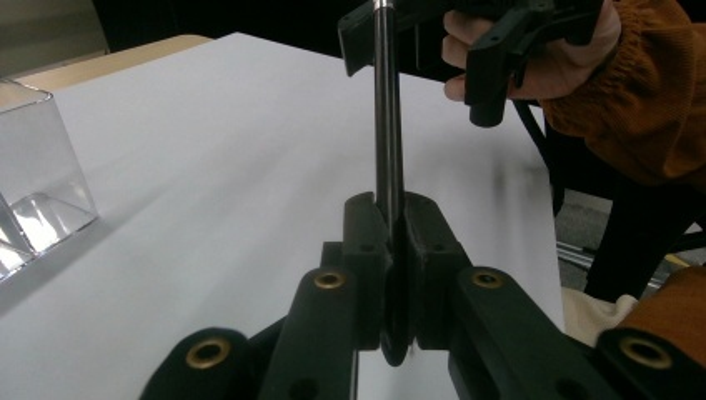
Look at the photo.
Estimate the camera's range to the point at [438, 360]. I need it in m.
It's 0.194 m away.
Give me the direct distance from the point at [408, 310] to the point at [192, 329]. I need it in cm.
About 14.7 cm, straight-line.
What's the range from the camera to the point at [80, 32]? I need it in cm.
Approximately 147.4 cm.
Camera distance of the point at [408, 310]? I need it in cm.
About 8.8 cm.
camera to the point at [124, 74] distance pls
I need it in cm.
42.1 cm or so.
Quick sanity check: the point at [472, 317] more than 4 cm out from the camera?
yes
